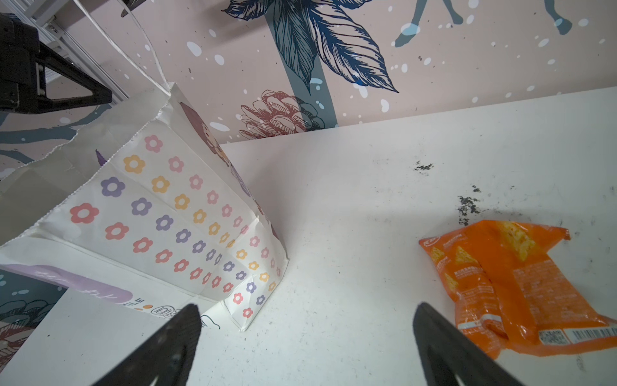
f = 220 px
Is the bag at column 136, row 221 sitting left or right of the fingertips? left
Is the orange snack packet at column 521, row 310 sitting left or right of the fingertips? right
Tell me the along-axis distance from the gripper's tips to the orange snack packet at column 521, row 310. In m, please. 0.058 m
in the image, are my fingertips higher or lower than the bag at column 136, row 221 lower
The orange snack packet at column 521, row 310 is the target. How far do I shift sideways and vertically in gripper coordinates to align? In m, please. 0.185 m to the right, then 0.081 m down
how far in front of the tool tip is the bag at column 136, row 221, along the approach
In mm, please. 82 mm
